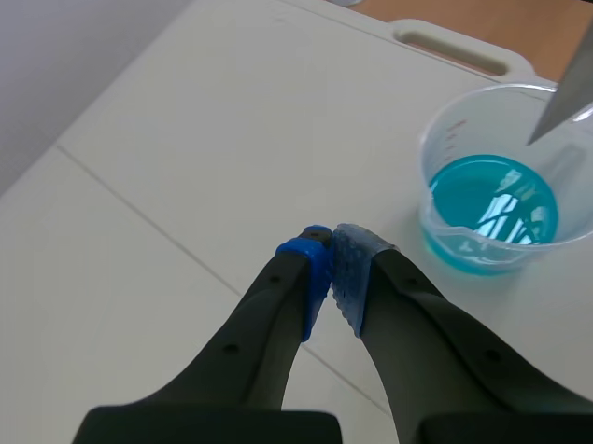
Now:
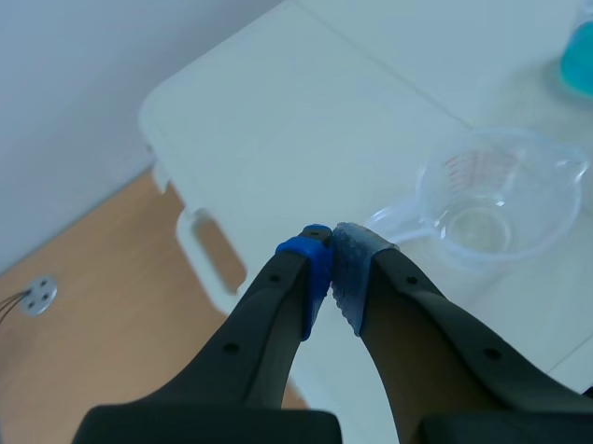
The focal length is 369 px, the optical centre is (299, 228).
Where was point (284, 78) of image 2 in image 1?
[67, 301]
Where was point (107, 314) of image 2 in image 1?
out of view
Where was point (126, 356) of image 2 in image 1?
out of view
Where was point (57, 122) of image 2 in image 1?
out of view
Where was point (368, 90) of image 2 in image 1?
[183, 312]
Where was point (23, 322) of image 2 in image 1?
out of view
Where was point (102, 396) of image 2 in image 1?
out of view
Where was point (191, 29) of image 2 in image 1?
out of view
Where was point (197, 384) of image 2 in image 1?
on the gripper
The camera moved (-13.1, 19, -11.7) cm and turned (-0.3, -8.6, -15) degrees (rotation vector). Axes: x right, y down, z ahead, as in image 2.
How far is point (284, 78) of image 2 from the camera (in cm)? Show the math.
In image 1: (67, 301)
Lens distortion: small
Corrected for the turn = (67, 301) rotated by (0.3, 8.6, 15) degrees = (128, 243)
Shift in y = 243 - 78 = 165 px
Pixels from centre = 243 - 228 = 15 px
Depth = (focal length * move down - pixels from centre * move ahead) / shift = (369 * 19 - 15 * (-11.7)) / 165 = (7011 - (-175.5)) / 165 = 7186.5 / 165 = 43.6 cm
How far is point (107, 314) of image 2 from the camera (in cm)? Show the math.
In image 1: out of view, so can't triangulate
Depth by eye ≈ 60.8 cm
